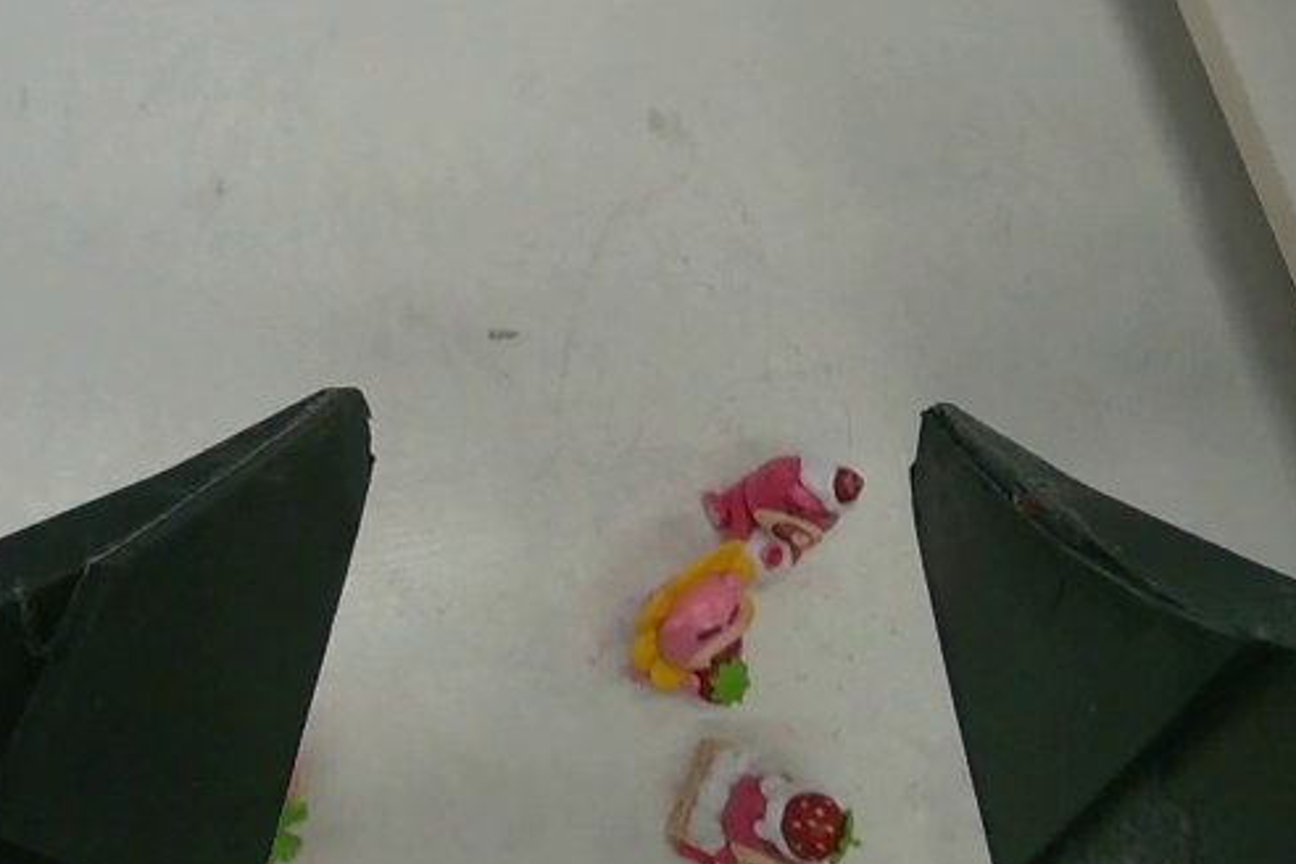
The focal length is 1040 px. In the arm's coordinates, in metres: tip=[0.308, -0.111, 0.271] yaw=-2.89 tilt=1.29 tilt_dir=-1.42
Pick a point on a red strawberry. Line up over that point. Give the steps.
Red strawberry: pixel (815, 823)
Where the gripper would land: (414, 598)
Offset right in the image: about 0.124 m
Offset up in the image: about -0.069 m
Image right, in the arm's axes = (cos(yaw), sin(yaw)) = (cos(-2.89), sin(-2.89)) = (-0.969, -0.249)
Image up, in the arm's axes = (-sin(yaw), cos(yaw)) = (0.249, -0.969)
Move = offset right * image right + offset up * image up = 0.124 * (-0.969, -0.249) + (-0.069) * (0.249, -0.969) = (-0.137, 0.036) m
Goal = tip + move = (0.308, -0.111) + (-0.137, 0.036) = (0.171, -0.075) m
Distance to move = sqrt((-0.137)^2 + 0.036^2) = 0.142 m
Already lined up (within 0.02 m)? 0.142 >= 0.02, so no
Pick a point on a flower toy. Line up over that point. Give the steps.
Flower toy: pixel (691, 625)
Where the gripper would land: (414, 598)
Offset right in the image: about 0.087 m
Offset up in the image: about -0.009 m
Image right, in the arm's axes = (cos(yaw), sin(yaw)) = (cos(-2.89), sin(-2.89)) = (-0.969, -0.249)
Image up, in the arm's axes = (-sin(yaw), cos(yaw)) = (0.249, -0.969)
Move = offset right * image right + offset up * image up = 0.087 * (-0.969, -0.249) + (-0.009) * (0.249, -0.969) = (-0.087, -0.013) m
Goal = tip + move = (0.308, -0.111) + (-0.087, -0.013) = (0.221, -0.124) m
Distance to move = sqrt((-0.087)^2 + (-0.013)^2) = 0.088 m
Already lined up (within 0.02 m)? 0.088 >= 0.02, so no
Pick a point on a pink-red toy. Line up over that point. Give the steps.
Pink-red toy: pixel (791, 501)
Where the gripper would land: (414, 598)
Offset right in the image: about 0.126 m
Offset up in the image: about 0.037 m
Image right, in the arm's axes = (cos(yaw), sin(yaw)) = (cos(-2.89), sin(-2.89)) = (-0.969, -0.249)
Image up, in the arm's axes = (-sin(yaw), cos(yaw)) = (0.249, -0.969)
Move = offset right * image right + offset up * image up = 0.126 * (-0.969, -0.249) + 0.037 * (0.249, -0.969) = (-0.113, -0.067) m
Goal = tip + move = (0.308, -0.111) + (-0.113, -0.067) = (0.195, -0.178) m
Distance to move = sqrt((-0.113)^2 + (-0.067)^2) = 0.131 m
Already lined up (within 0.02 m)? 0.131 >= 0.02, so no
